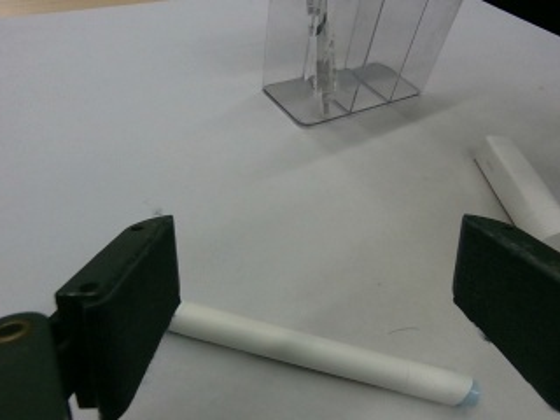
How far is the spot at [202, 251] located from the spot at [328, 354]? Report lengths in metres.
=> 0.077 m.
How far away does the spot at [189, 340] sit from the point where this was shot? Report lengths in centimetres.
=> 15.5 cm.
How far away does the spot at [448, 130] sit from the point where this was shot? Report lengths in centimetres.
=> 28.6 cm.
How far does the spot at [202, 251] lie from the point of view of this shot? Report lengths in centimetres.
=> 18.5 cm.
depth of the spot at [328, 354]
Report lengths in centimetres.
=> 14.7 cm.
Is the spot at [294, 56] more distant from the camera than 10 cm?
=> Yep.
